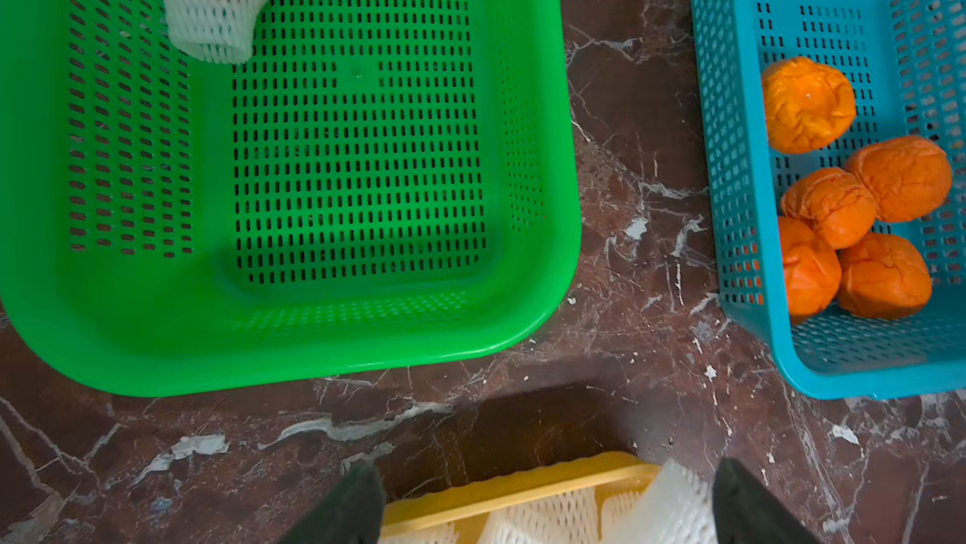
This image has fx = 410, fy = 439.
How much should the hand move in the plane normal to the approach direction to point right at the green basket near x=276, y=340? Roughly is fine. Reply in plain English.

Shift 136 mm left and 45 mm down.

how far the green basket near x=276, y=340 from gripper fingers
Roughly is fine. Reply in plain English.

It's 177 mm.

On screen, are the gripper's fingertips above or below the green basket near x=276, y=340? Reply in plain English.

In the frame, the gripper's fingertips are below the green basket near x=276, y=340.

